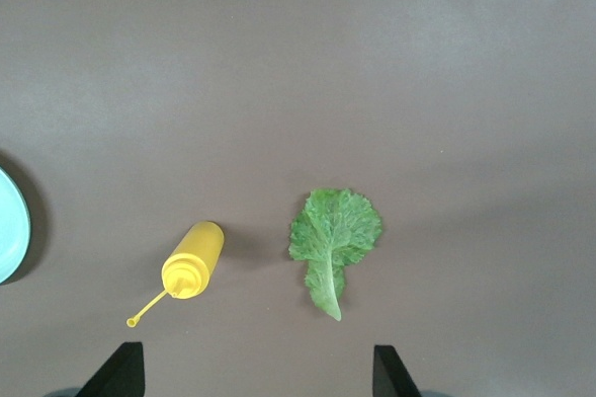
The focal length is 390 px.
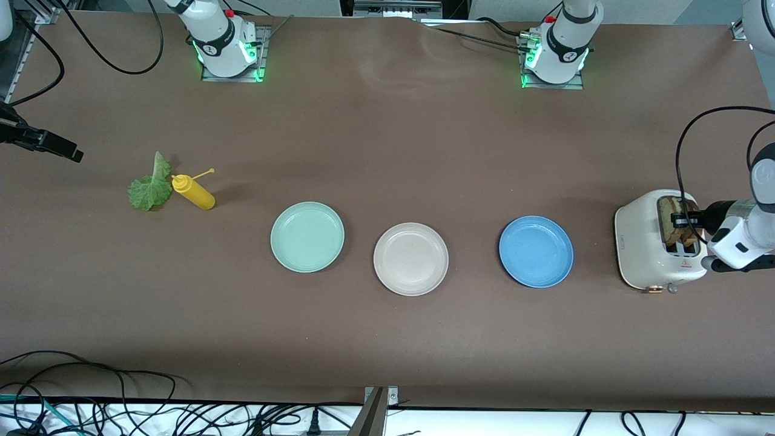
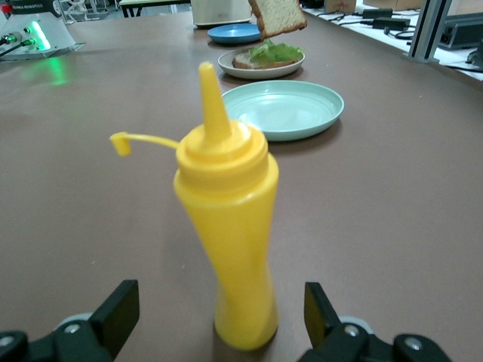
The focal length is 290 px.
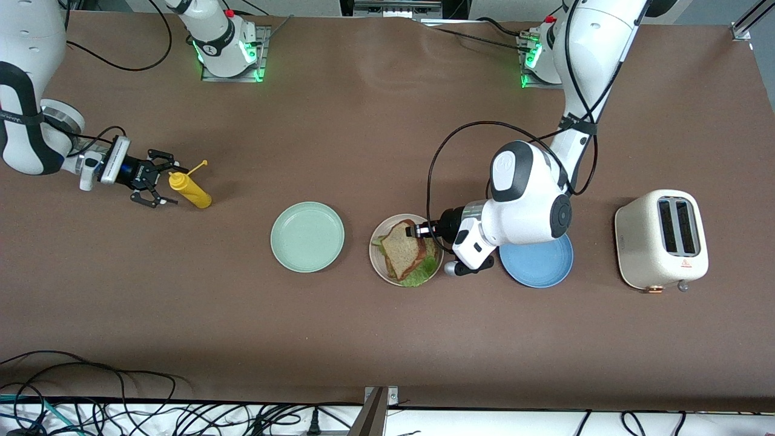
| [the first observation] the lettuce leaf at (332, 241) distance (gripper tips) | 35.1 cm. |
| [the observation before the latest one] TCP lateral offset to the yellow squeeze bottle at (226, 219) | 0.3 cm right. |
